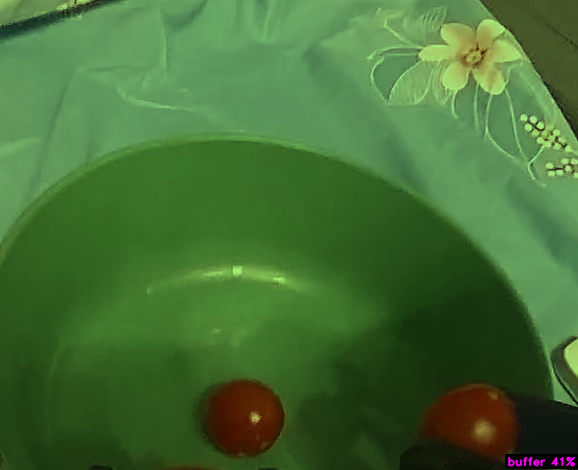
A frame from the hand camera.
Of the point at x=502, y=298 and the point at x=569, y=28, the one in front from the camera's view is the point at x=502, y=298.
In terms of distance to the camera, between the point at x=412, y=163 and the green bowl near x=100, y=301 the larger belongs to the point at x=412, y=163.
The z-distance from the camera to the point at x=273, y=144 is 10.0 inches.
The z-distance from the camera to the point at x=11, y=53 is 16.8 inches.
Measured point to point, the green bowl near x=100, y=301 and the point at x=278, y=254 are 3.7 inches apart.
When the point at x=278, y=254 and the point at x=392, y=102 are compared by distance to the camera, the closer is the point at x=278, y=254.
